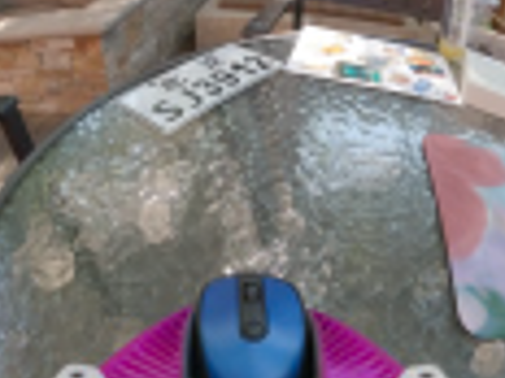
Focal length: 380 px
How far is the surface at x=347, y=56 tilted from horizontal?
0 deg

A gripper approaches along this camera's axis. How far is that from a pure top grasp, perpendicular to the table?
45 deg

